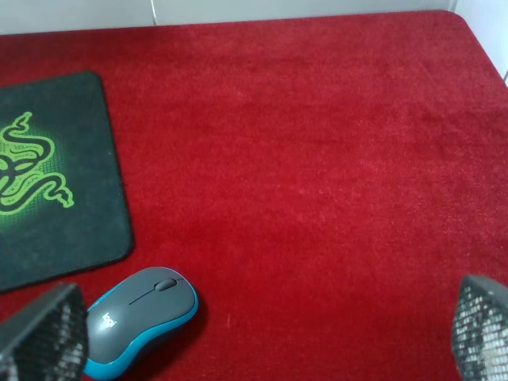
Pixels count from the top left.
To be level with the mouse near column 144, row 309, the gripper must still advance 19.3 cm.
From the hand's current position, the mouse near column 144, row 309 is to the left.
